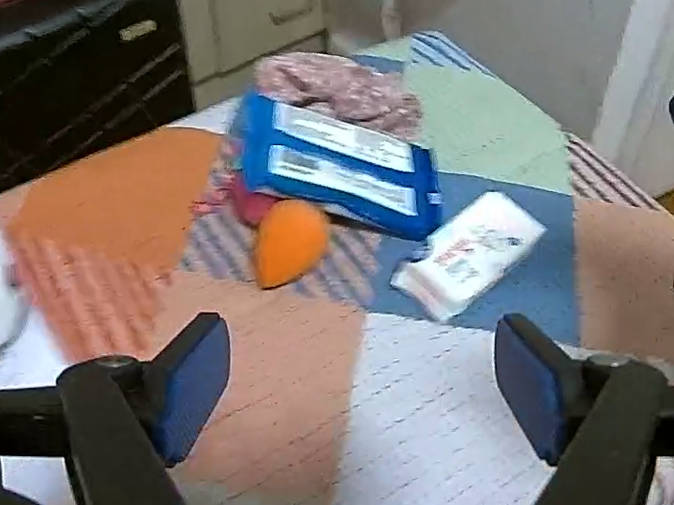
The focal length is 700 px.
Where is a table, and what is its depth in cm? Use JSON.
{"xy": [441, 430], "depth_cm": 33.3}
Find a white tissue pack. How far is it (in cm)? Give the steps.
Position in the image: (470, 254)
Edges: (442, 227), (494, 284)
Size in the image = sqrt((494 - 442)^2 + (284 - 227)^2) = 77 px
Physical size ≈ 4.5 cm
Depth = focal length * physical size / size in the image = 700 * 4.5 / 77 = 40.9 cm
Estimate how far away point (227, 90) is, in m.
1.40
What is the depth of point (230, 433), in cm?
32.8
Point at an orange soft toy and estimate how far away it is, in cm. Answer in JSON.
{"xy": [289, 243], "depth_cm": 38.3}
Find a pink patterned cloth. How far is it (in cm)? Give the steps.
Position in the image: (338, 88)
Edges: (257, 62), (421, 111)
Size in the image = sqrt((421 - 257)^2 + (111 - 62)^2) = 171 px
Physical size ≈ 11.4 cm
Depth = focal length * physical size / size in the image = 700 * 11.4 / 171 = 46.7 cm
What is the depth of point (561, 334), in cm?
37.3
